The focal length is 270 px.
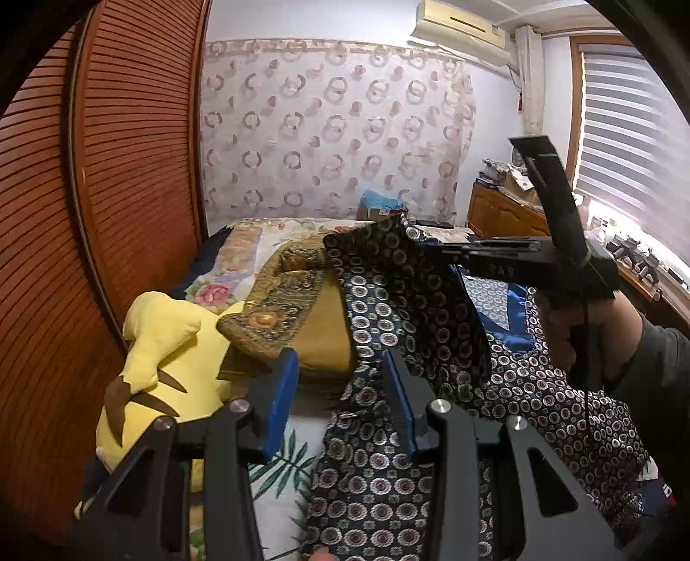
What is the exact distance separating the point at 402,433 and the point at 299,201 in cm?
213.1

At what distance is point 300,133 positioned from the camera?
1759mm

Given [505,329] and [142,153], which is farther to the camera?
[142,153]

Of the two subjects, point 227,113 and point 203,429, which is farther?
point 227,113

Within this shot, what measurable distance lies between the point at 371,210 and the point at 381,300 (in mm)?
1801

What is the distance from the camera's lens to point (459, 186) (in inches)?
83.15

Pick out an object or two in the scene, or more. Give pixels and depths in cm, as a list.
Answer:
- yellow plush [159,357]: 33.3 cm
- bed [268,470]: 17.1 cm

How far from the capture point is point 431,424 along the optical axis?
0.232 feet

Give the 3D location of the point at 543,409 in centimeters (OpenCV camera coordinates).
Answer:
(22.9, 14.0, 21.2)

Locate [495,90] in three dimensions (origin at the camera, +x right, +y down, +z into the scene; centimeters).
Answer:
(139.3, -177.4, 160.1)

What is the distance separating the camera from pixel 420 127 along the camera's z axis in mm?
1803

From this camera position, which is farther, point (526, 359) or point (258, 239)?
point (258, 239)

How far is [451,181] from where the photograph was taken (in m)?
2.05

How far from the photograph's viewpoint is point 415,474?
0.550ft

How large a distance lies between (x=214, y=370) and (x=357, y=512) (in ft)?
1.21

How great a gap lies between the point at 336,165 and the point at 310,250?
182.5 centimetres

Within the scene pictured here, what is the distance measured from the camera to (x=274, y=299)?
30.2 centimetres

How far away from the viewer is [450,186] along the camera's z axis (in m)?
2.07
